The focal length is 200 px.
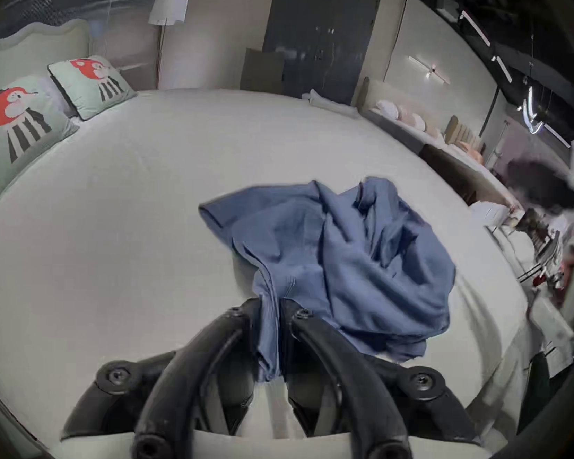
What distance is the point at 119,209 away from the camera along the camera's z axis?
20.0 centimetres

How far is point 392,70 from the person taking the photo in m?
2.102

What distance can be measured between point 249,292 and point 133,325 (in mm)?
112

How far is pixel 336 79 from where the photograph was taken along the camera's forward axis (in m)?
2.231

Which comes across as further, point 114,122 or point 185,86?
point 185,86

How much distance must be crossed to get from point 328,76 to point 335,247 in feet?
9.816

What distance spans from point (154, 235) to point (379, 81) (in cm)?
328.7

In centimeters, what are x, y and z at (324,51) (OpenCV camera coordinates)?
(55.8, -238.0, 190.2)

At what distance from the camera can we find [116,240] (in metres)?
0.170

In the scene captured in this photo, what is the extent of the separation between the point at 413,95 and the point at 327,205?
3.792 meters

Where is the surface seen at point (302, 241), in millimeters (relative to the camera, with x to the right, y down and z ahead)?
(16, 13, 203)

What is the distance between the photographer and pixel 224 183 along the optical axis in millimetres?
285

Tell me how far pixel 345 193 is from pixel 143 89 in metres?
2.497

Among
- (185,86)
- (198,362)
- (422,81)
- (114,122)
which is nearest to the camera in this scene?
(198,362)

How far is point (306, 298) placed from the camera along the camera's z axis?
0.159 metres

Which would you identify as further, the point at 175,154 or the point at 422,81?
the point at 422,81

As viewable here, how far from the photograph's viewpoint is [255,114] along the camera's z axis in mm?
597

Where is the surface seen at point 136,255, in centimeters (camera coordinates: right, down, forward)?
(-15.8, 3.0, 16.7)

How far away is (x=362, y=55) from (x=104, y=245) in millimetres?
3354

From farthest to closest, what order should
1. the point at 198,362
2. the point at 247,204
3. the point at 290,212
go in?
the point at 247,204 → the point at 290,212 → the point at 198,362

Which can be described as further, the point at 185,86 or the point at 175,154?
the point at 185,86

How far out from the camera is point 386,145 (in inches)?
28.03

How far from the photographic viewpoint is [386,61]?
6.566 feet
